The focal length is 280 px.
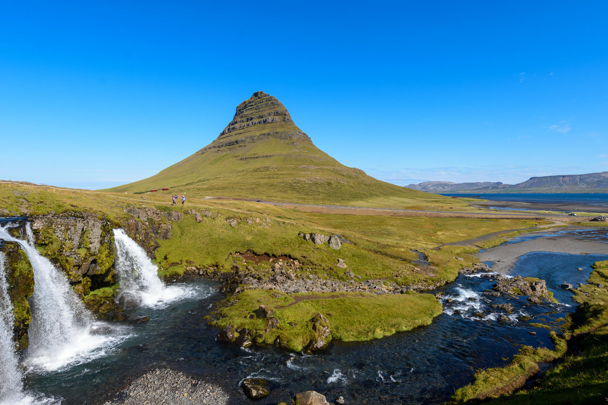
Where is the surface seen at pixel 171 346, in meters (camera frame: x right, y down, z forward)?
(-15.34, 16.68, 30.40)

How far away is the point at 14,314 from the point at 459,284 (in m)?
68.3

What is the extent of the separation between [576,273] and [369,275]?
4927 centimetres

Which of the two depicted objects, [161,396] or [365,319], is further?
[365,319]

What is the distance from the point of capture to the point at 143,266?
4871 cm

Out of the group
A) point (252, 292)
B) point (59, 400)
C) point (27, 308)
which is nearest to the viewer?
point (59, 400)

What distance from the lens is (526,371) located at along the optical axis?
27893 mm

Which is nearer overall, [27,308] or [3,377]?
[3,377]

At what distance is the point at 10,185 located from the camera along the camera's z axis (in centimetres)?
5033

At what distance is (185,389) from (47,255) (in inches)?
1137

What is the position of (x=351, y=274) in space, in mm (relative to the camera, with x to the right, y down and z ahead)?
(9079, 14496, 55206)

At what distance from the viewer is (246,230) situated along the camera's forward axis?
67652 mm

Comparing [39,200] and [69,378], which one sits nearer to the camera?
[69,378]

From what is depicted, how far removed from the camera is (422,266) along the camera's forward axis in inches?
2562

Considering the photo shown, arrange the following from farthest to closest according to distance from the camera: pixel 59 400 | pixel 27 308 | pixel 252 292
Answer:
pixel 252 292 > pixel 27 308 > pixel 59 400

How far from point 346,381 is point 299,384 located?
15.0ft

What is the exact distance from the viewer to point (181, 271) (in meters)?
52.8

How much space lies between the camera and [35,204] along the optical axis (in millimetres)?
44951

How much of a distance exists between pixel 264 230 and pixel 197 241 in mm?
16057

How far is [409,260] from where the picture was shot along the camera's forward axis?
69592 millimetres

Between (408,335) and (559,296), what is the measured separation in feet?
114

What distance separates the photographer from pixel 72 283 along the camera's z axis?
3625 cm

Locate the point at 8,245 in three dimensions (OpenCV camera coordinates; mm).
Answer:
(-35367, 5259, 30976)
